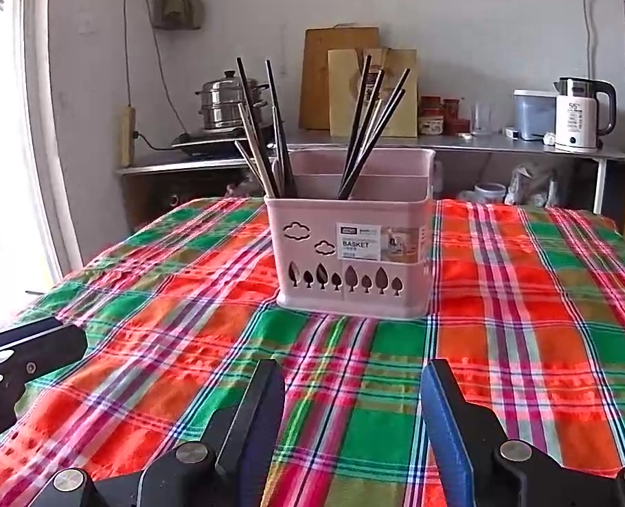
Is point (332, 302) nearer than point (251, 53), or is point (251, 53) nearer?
point (332, 302)

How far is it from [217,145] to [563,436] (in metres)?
1.397

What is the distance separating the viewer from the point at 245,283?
0.455 meters

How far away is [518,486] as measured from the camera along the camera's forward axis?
0.063 m

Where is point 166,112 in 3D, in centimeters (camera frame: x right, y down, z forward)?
(-65.8, -62.9, 173.9)

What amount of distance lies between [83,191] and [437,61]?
56.88 inches

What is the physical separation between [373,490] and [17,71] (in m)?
1.594

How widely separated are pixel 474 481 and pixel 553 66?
180.1 centimetres

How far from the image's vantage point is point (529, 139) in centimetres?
133.3

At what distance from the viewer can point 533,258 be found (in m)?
0.466

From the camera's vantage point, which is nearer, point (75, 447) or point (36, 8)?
point (75, 447)

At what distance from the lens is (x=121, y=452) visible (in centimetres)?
24.1

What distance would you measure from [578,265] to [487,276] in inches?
5.02

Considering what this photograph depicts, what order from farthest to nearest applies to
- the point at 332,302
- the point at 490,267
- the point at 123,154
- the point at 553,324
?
the point at 123,154, the point at 490,267, the point at 332,302, the point at 553,324

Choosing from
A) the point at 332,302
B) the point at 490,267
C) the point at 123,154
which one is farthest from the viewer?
the point at 123,154

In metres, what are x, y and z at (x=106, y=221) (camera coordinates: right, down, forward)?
(-0.798, -0.125, 1.499)

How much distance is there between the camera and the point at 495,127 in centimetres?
153.3

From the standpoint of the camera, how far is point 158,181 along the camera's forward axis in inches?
65.78

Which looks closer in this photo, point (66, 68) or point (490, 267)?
point (490, 267)

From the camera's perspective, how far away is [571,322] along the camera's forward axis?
325 mm

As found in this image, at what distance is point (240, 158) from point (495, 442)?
1395 millimetres

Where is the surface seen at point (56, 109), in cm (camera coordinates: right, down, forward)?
(-88.6, -49.4, 120.0)

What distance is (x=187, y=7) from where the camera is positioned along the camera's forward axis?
1.624 metres
